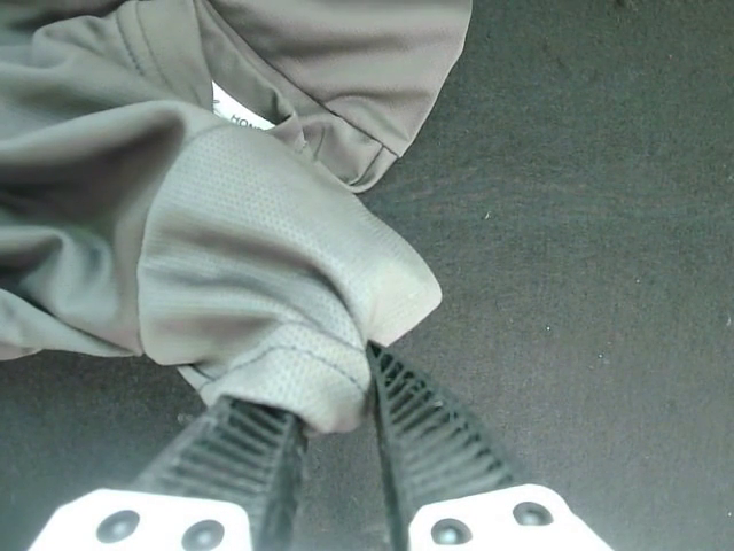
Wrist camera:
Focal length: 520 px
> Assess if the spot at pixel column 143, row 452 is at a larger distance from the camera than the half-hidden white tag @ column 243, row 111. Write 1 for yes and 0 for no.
1
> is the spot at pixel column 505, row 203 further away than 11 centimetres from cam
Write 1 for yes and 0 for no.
1
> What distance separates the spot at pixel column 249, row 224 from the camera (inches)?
4.5 inches
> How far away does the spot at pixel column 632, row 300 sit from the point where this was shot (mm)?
267 millimetres
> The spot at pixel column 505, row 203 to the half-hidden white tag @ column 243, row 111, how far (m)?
0.129 metres
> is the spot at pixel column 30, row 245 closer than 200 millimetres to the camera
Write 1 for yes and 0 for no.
1
